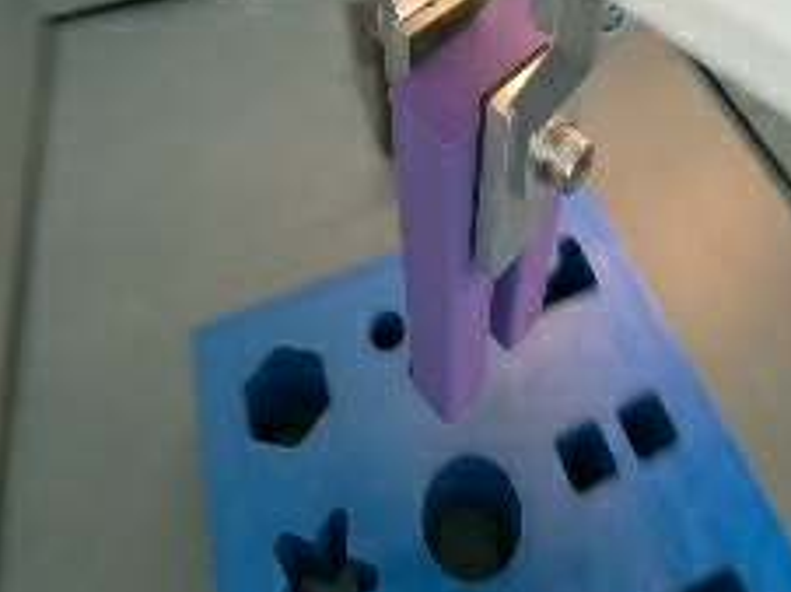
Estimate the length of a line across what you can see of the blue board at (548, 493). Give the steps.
Physical span ≈ 23.3 cm
Endpoints: (213, 526), (746, 474)
Span in the image = sqrt((746 - 213)^2 + (526 - 474)^2) = 536 px
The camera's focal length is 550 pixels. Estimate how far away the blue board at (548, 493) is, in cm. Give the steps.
Depth = focal length * physical span / span in the image = 550 * 23.3 / 536 = 23.9 cm
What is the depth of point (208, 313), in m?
0.34
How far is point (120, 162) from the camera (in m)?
0.41
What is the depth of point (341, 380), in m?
0.27
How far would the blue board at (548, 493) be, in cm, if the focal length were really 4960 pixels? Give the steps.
Depth = focal length * physical span / span in the image = 4960 * 23.3 / 536 = 215.6 cm
